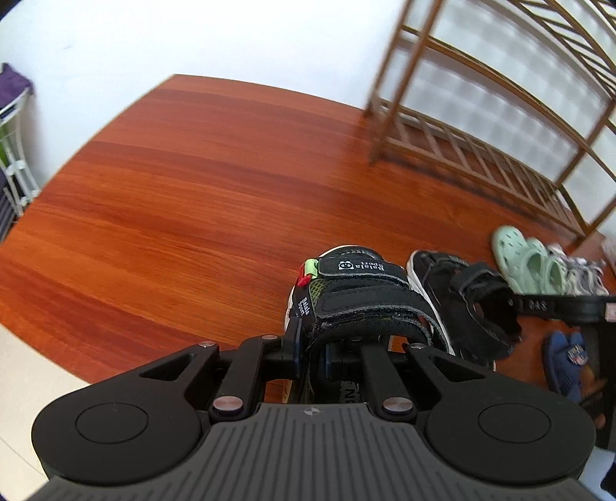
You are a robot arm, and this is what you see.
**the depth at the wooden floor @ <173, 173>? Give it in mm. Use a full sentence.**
Seen from the camera, the wooden floor @ <173, 173> lies at a depth of 374 mm.

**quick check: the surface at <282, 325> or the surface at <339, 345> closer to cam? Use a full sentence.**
In the depth comparison of the surface at <282, 325> and the surface at <339, 345>, the closer one is the surface at <339, 345>.

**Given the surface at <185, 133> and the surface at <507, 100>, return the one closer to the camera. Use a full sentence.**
For the surface at <185, 133> versus the surface at <507, 100>, closer to the camera is the surface at <185, 133>.

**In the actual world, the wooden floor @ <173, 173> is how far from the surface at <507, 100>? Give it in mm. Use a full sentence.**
The distance of the wooden floor @ <173, 173> from the surface at <507, 100> is about 769 mm.

